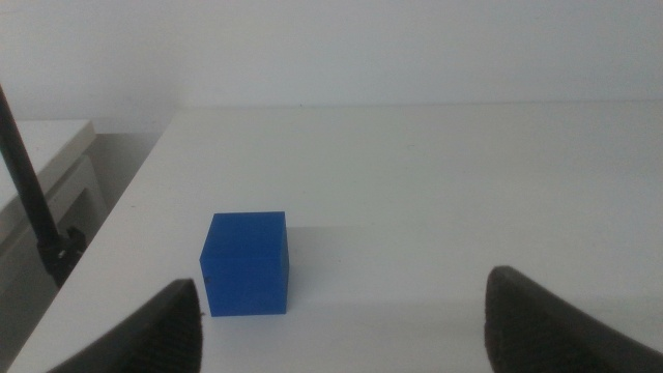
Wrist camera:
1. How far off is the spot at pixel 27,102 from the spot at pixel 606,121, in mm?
751
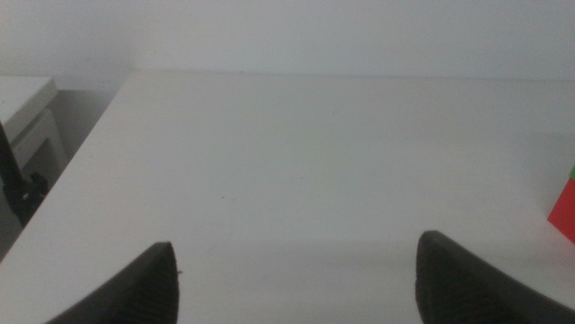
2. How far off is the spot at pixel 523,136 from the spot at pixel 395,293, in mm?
308
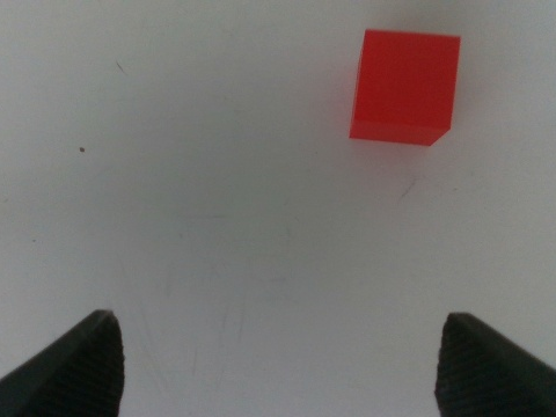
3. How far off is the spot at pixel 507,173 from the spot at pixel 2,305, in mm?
324
